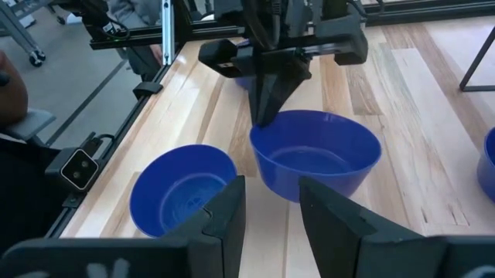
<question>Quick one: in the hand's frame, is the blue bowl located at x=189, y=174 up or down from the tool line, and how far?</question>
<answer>down by 10.0 centimetres</answer>
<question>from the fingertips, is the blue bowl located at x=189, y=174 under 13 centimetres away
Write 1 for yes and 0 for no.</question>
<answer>0</answer>
